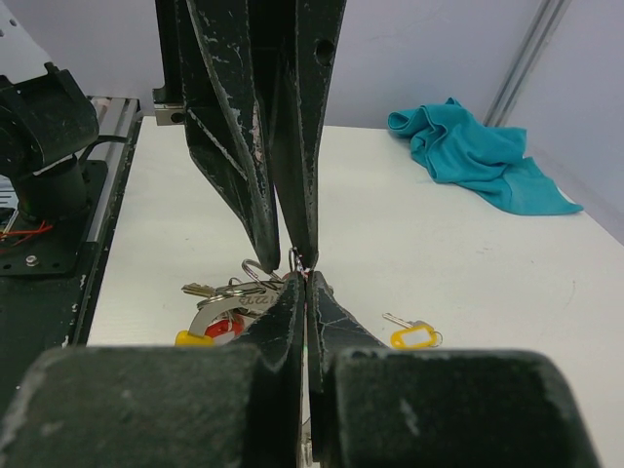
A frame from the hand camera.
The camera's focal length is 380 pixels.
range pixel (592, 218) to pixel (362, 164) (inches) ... 14.8
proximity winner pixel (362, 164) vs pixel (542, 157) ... pixel (362, 164)
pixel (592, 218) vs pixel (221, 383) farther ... pixel (592, 218)
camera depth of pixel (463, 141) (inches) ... 24.2
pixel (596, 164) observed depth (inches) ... 24.3
